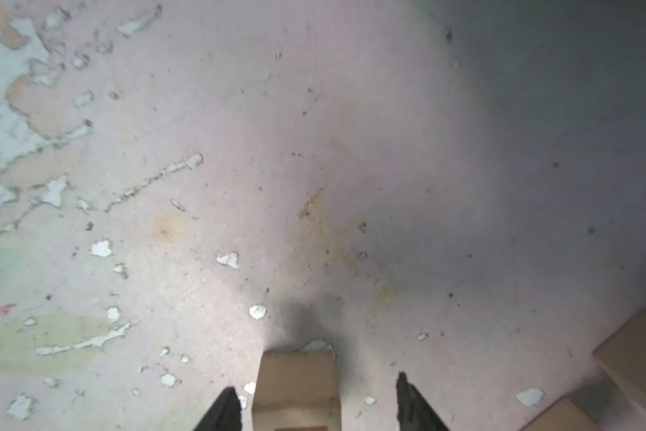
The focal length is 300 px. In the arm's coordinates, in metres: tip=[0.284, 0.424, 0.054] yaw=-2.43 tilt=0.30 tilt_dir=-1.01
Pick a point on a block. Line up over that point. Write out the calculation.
Block: pixel (296, 398)
Going straight down, the gripper lands at: (311, 363)
Offset right in the image ≈ -0.005 m
Offset up in the image ≈ -0.005 m
Image right, in the arm's axes = (cos(yaw), sin(yaw)) = (cos(-2.43), sin(-2.43)) = (-0.757, -0.653)
Image up, in the arm's axes = (-sin(yaw), cos(yaw)) = (0.653, -0.757)
Move = offset right * image right + offset up * image up = -0.005 * (-0.757, -0.653) + (-0.005) * (0.653, -0.757) = (0.001, 0.007) m
Goal = tip + move = (0.284, 0.424) + (0.001, 0.007) = (0.285, 0.431) m
Distance to move = sqrt(0.001^2 + 0.007^2) = 0.007 m
Already lined up (within 0.02 m)? 0.007 < 0.02, so yes
